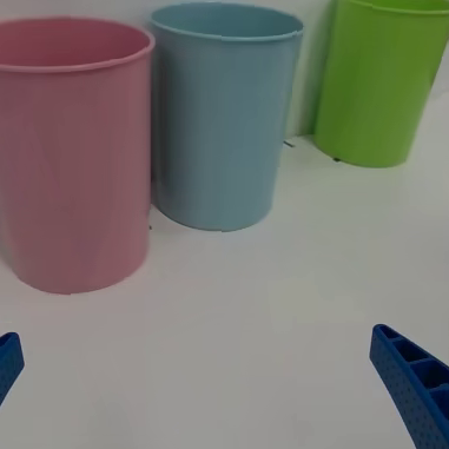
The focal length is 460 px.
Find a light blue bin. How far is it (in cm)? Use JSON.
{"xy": [223, 93], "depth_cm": 44.8}
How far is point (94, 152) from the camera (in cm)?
37.4
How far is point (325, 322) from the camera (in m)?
0.427
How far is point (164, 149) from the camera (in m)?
0.518
